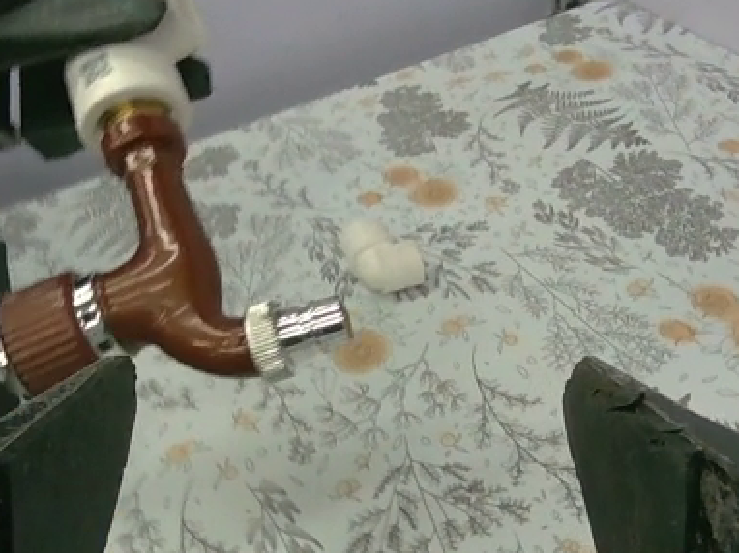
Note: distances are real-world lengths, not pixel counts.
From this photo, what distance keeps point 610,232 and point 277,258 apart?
25.9 cm

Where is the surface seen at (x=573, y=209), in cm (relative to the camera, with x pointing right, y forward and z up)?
(16.1, 60.0, 5.2)

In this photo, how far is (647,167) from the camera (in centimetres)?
62.5

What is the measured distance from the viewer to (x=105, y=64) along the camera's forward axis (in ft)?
0.81

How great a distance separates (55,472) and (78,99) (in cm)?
17.2

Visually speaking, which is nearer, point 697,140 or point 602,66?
point 697,140

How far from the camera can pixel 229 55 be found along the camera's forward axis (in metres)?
0.80

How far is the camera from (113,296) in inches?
8.77

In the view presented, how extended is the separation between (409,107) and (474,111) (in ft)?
0.22

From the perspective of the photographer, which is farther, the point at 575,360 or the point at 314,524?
the point at 575,360

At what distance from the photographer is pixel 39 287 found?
22.6 cm

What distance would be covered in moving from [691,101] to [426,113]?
24.1 centimetres

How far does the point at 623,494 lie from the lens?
0.12m

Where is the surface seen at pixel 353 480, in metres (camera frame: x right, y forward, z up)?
(-0.010, 0.447, -0.121)

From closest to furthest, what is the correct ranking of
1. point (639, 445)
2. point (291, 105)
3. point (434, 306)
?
point (639, 445) → point (434, 306) → point (291, 105)

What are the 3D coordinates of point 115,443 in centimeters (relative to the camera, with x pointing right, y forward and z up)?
(-4.7, 13.8, -3.1)

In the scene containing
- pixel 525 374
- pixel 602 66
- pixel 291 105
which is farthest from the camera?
pixel 291 105

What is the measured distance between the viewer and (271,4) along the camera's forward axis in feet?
2.57

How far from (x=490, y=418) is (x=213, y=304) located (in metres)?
0.28

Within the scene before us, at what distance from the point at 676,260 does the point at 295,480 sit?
30.9 cm

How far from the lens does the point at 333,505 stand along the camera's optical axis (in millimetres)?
437

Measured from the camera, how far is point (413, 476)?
44.3 cm

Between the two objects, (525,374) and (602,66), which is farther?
(602,66)
